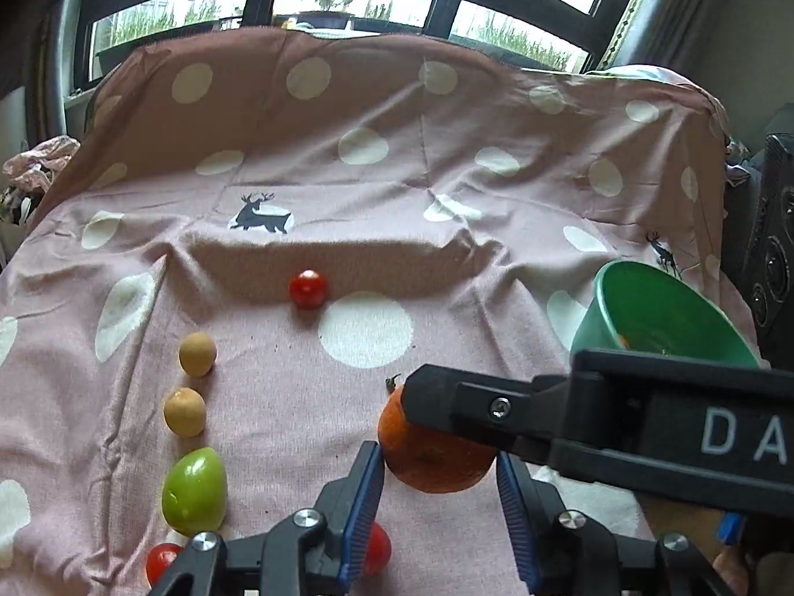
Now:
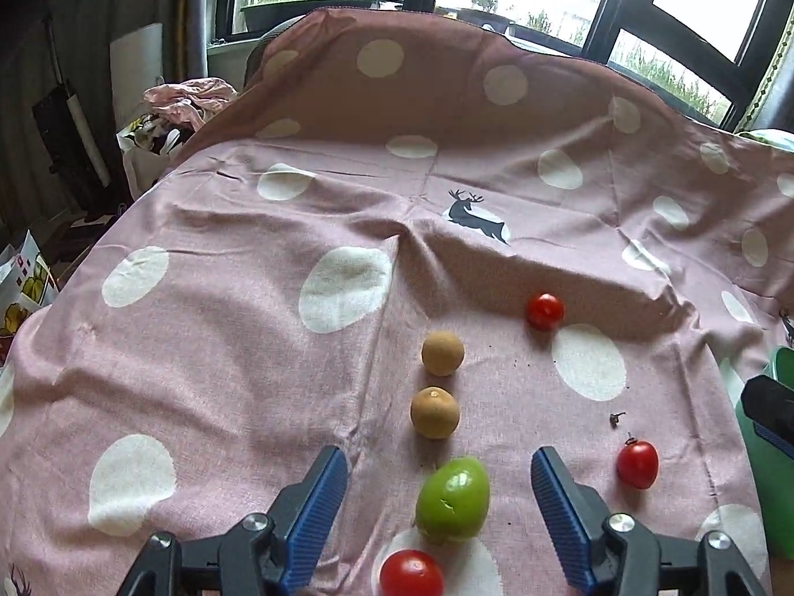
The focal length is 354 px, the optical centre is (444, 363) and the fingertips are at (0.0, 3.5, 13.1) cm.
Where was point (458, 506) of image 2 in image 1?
[181, 497]
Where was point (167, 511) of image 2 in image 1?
[21, 536]
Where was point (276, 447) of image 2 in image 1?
[77, 467]
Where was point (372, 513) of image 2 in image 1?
[140, 513]
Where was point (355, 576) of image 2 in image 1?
[128, 570]
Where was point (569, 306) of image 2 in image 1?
[339, 277]
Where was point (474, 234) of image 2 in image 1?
[243, 233]
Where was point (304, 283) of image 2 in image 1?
[99, 320]
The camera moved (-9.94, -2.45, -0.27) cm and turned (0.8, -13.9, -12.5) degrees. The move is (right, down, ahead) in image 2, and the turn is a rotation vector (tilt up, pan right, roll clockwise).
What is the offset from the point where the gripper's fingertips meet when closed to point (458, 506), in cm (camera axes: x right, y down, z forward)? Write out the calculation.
Same point in image 1: (181, 497)
Lens distortion: too large to triangulate
Estimated depth ≈ 14.0 cm
Right of the camera ≈ 0.6 cm
Down from the camera ≈ 6.0 cm
From the fingertips = (right, down, depth) - fingertips = (0.6, 6.0, 14.0) - (0.0, 3.5, 13.1) = (0.6, 2.5, 0.9) cm
Between the fingers? no
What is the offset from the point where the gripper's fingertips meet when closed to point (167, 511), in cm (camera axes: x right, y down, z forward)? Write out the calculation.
Same point in image 1: (21, 536)
Lens distortion: large, but it mostly cancels out here
Without the rotation = (21, 536) rotated by (-0.8, 13.9, 12.5) degrees = (164, 437)
Disparity in y = 437 - 511 = -74 px
Pixels from centre = 437 - 363 = 74 px
Depth = (focal length × move down - pixels from centre × move ahead) / disparity = (354 × (-2.45) - 74 × (-0.27)) / (-74) = (-867.3 - (-19.98)) / (-74) = -847.32 / (-74) = 11.5 cm
Right of the camera ≈ -12.8 cm
Down from the camera ≈ 6.9 cm
From the fingertips = (right, down, depth) - fingertips = (-12.8, 6.9, 11.5) - (0.0, 3.5, 13.1) = (-12.8, 3.4, -1.6) cm
Between the fingers? no
